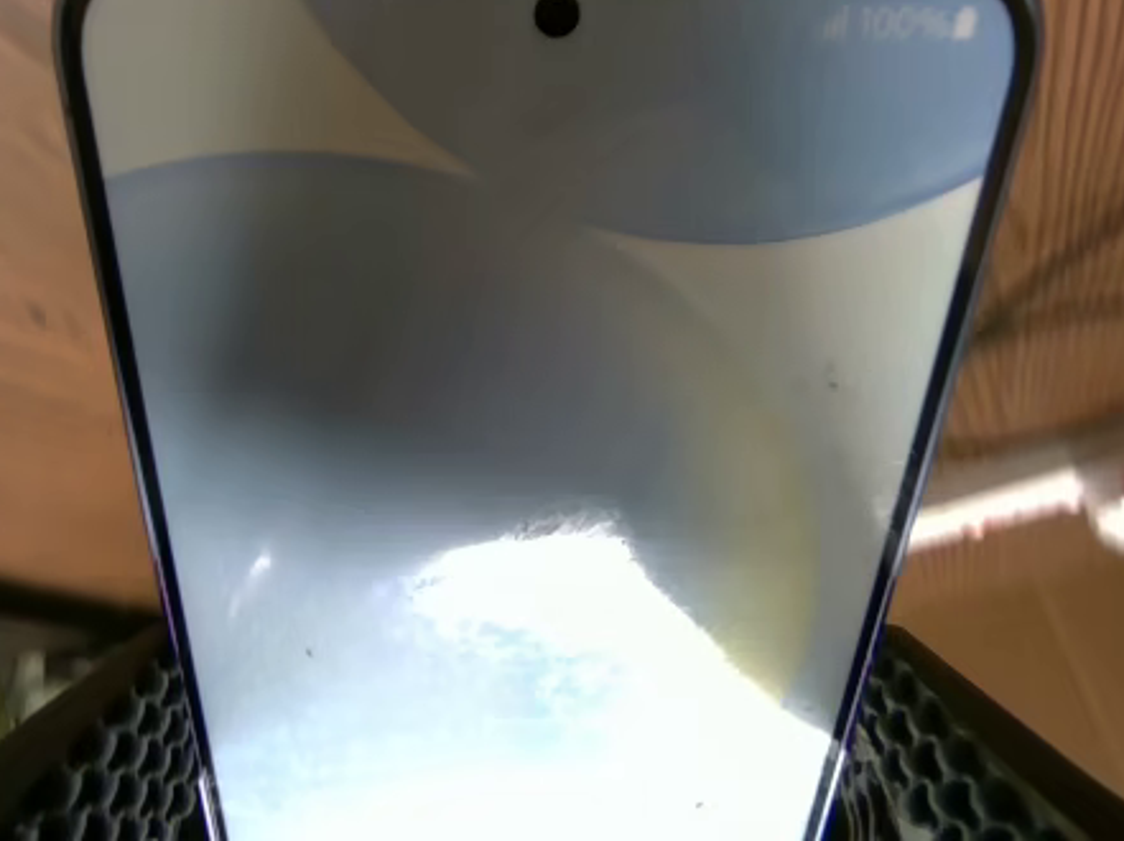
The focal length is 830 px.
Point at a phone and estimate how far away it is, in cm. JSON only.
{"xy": [541, 194], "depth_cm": 6.7}
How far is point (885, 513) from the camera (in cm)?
8.0
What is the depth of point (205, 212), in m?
0.068
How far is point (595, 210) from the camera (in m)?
0.068
